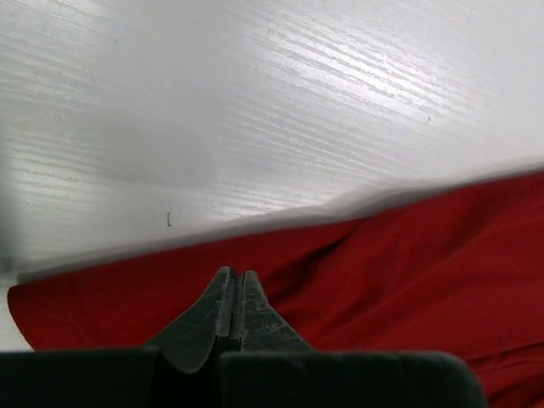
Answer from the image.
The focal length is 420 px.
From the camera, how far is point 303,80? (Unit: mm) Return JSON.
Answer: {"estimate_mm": 161}
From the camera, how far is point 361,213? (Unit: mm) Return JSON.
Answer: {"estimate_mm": 198}
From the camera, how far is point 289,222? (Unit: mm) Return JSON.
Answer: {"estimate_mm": 189}
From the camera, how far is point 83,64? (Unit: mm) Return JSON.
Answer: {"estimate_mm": 139}
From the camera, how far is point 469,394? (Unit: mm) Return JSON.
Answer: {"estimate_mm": 32}
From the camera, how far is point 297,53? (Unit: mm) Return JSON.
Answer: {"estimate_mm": 156}
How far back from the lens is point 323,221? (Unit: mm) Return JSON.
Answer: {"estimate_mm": 194}
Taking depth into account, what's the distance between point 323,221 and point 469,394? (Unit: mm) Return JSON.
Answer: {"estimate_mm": 162}
